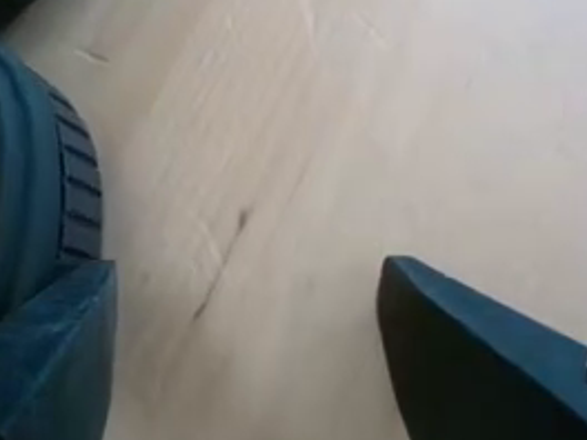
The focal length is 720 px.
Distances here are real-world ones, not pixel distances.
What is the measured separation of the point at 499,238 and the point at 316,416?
0.034 m

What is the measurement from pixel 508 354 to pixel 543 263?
0.025 m

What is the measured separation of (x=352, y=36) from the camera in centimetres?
11.4

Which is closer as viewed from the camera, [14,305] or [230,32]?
[14,305]

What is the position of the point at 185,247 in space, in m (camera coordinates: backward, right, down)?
(-0.113, -0.017, 0.004)

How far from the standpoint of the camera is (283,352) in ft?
0.342

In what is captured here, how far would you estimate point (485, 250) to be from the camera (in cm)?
10.3

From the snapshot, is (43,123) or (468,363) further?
(43,123)

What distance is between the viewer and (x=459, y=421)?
8.9cm

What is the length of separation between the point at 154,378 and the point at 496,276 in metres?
0.051

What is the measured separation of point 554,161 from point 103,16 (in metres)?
0.078

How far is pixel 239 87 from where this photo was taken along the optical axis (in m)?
0.117

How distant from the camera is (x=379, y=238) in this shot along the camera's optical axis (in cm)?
10.5

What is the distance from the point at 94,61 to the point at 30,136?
0.96 inches

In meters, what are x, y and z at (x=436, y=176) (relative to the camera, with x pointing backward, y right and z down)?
(-0.106, 0.019, -0.006)

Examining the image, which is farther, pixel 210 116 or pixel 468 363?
pixel 210 116

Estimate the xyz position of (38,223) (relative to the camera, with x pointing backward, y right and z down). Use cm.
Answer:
(-10.4, -3.8, 0.1)

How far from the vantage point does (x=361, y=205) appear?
0.350ft

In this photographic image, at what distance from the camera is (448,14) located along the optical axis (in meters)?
0.115

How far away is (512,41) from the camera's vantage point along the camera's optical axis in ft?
0.360

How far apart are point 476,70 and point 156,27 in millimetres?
53
